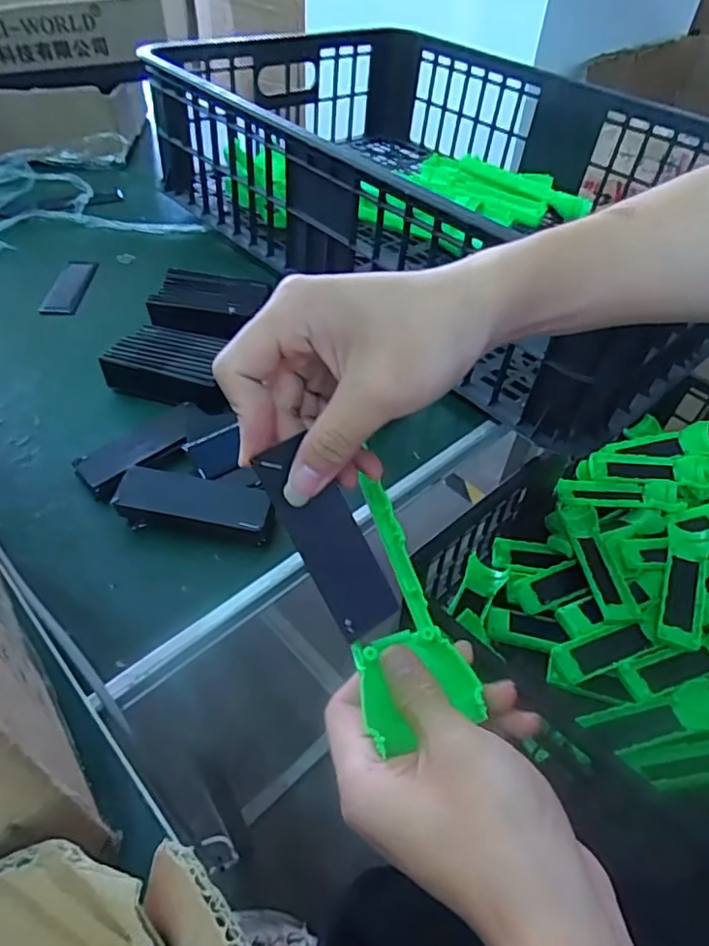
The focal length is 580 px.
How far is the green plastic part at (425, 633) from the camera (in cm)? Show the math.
Opposite edges: (359, 474), (484, 722)
Physical span ≈ 12.8 cm
Apparent span = √((484 - 359)² + (722 - 474)²) = 278 px
Depth = focal length · physical span / apparent span = 580 · 12.8 / 278 = 26.7 cm
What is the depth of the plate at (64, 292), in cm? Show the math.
Opposite edges: (82, 261), (54, 315)
Physical span ≈ 5.7 cm
Apparent span = √((82 - 54)² + (315 - 261)²) = 61 px
Depth = focal length · physical span / apparent span = 580 · 5.7 / 61 = 54.2 cm
